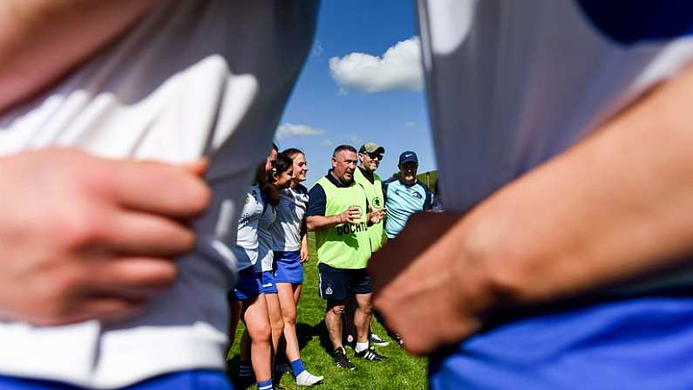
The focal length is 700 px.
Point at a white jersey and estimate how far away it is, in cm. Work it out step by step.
Pixel: (248, 229)
Endpoints: (243, 269), (255, 184)
Size in pixels = sqrt((255 - 243)^2 + (269 - 184)^2) = 86 px
Physical size ≈ 58.5 cm
Depth = focal length * physical size / size in pixels = 700 * 58.5 / 86 = 476.2 cm
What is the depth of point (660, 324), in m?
1.906
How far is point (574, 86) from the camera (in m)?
1.965
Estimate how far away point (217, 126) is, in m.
2.048
